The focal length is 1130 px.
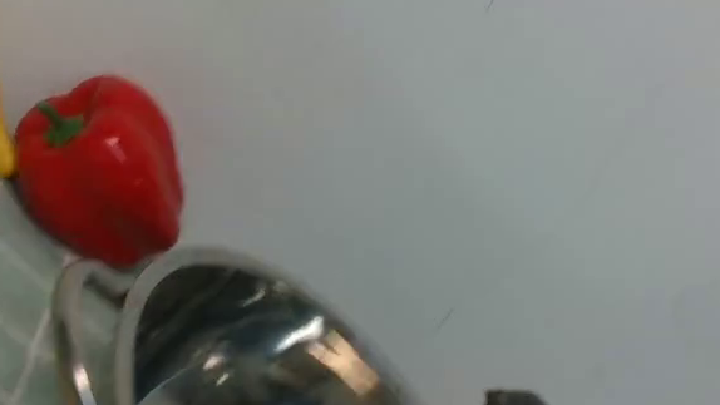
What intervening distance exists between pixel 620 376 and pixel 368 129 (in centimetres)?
22.5

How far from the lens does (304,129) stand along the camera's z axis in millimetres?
603

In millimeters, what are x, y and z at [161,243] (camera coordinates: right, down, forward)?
(-97, 20, 553)

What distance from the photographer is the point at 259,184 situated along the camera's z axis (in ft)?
2.016

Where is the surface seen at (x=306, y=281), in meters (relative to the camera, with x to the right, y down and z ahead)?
(-0.030, 0.045, 0.641)

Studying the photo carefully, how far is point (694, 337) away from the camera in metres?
0.677

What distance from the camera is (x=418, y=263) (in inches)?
25.39

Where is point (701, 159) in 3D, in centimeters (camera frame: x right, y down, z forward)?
(18.8, -2.4, 62.7)

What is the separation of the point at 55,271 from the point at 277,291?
10.5 centimetres

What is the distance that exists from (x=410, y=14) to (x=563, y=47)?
0.083m

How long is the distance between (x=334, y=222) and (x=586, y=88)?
6.10 inches

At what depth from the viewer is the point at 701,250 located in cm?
65.1

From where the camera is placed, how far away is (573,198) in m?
0.634

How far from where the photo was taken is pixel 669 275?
0.658 meters

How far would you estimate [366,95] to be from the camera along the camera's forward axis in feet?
1.962

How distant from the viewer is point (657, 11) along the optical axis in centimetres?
58.9

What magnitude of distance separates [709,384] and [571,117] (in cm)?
20.1

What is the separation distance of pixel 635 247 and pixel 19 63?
35.2 centimetres
